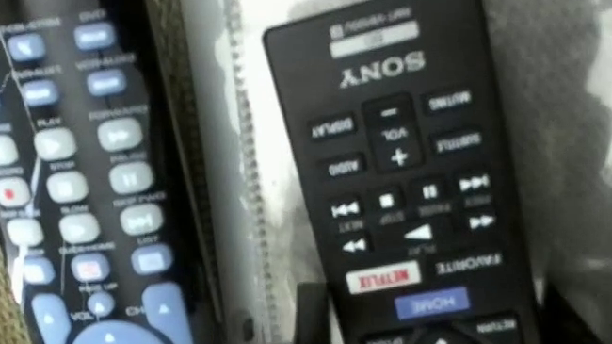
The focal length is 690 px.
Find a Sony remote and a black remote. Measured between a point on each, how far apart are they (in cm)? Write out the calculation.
Sony remote: at (406, 173), depth ≈ 14.8 cm
Black remote: at (415, 221), depth ≈ 15.0 cm
Difference across the image ≈ 1.0 cm
Depth difference = 15.0 − 14.8 = 0.2 cm
Straight-line distance = √(difference across the image² + depth difference²) = √(1.0² + 0.2²) = 1.0 cm
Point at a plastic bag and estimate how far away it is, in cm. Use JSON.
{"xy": [603, 98], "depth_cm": 15.1}
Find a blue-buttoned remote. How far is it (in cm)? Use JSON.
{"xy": [86, 164], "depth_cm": 14.8}
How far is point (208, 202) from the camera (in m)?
0.174
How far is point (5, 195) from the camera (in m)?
0.153
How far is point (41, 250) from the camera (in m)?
0.157
